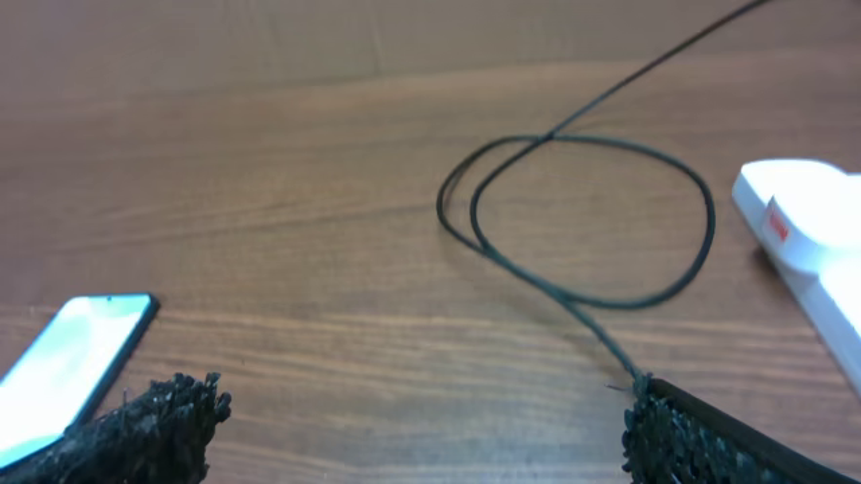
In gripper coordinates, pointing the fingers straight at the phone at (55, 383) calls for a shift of 237 millimeters left and 126 millimeters down.
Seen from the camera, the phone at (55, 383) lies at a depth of 275 millimeters.
